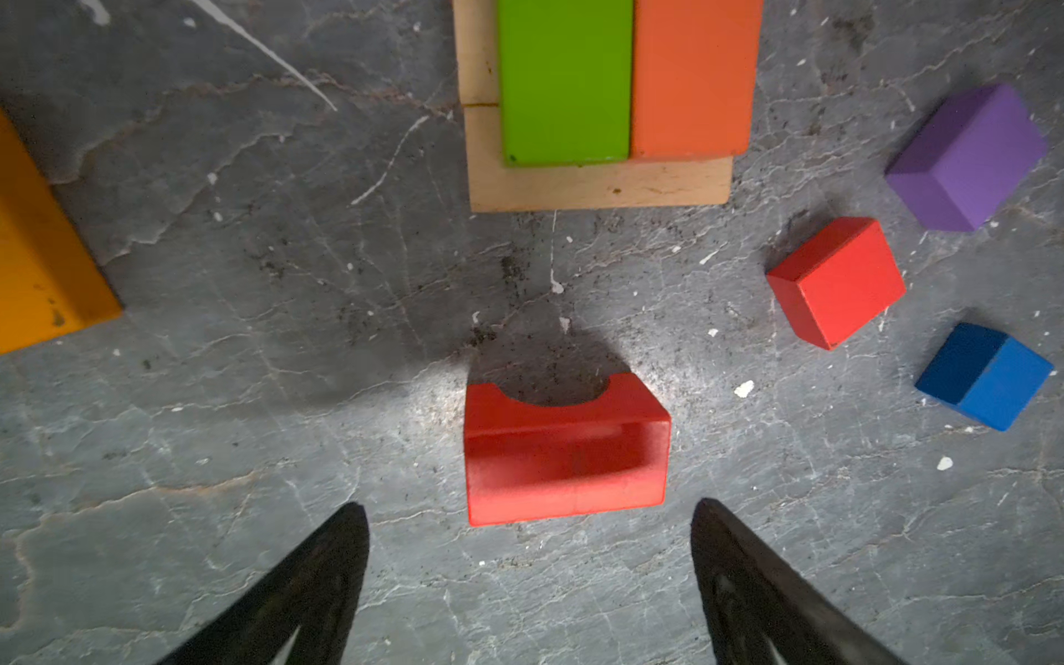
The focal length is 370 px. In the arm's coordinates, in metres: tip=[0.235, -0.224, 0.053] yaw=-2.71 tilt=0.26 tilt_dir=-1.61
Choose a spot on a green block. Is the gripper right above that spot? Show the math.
Green block: pixel (563, 40)
Going straight down, the gripper lands at: (522, 492)
Error right in the image ≈ 0.010 m
Error up in the image ≈ 0.107 m
Image right, in the arm's axes = (cos(yaw), sin(yaw)) = (cos(-2.71), sin(-2.71)) = (-0.908, -0.418)
Image up, in the arm's axes = (-sin(yaw), cos(yaw)) = (0.418, -0.908)
Move = error right × image right + error up × image up = 0.010 × (-0.908, -0.418) + 0.107 × (0.418, -0.908) = (0.036, -0.101) m
Target = tip + move = (0.235, -0.224) + (0.036, -0.101) = (0.271, -0.325) m
Distance to move = √(0.036² + (-0.101)²) = 0.107 m
Lined up (within 0.02 m)? 0.107 ≥ 0.02, so no
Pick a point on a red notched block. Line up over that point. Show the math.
Red notched block: pixel (552, 460)
Going straight down, the gripper lands at: (522, 492)
Error right in the image ≈ 0.009 m
Error up in the image ≈ 0.009 m
Image right, in the arm's axes = (cos(yaw), sin(yaw)) = (cos(-2.71), sin(-2.71)) = (-0.908, -0.418)
Image up, in the arm's axes = (-sin(yaw), cos(yaw)) = (0.418, -0.908)
Move = error right × image right + error up × image up = 0.009 × (-0.908, -0.418) + 0.009 × (0.418, -0.908) = (-0.004, -0.012) m
Target = tip + move = (0.235, -0.224) + (-0.004, -0.012) = (0.231, -0.236) m
Distance to move = √((-0.004)² + (-0.012)²) = 0.013 m
Lined up before the move (within 0.02 m)? 0.013 < 0.02, so yes
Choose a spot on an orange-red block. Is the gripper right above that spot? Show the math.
Orange-red block: pixel (837, 282)
Going straight down, the gripper lands at: (522, 492)
Error right in the image ≈ 0.104 m
Error up in the image ≈ 0.053 m
Image right, in the arm's axes = (cos(yaw), sin(yaw)) = (cos(-2.71), sin(-2.71)) = (-0.908, -0.418)
Image up, in the arm's axes = (-sin(yaw), cos(yaw)) = (0.418, -0.908)
Move = error right × image right + error up × image up = 0.104 × (-0.908, -0.418) + 0.053 × (0.418, -0.908) = (-0.072, -0.092) m
Target = tip + move = (0.235, -0.224) + (-0.072, -0.092) = (0.163, -0.316) m
Distance to move = √((-0.072)² + (-0.092)²) = 0.117 m
Lined up (within 0.02 m)? 0.117 ≥ 0.02, so no
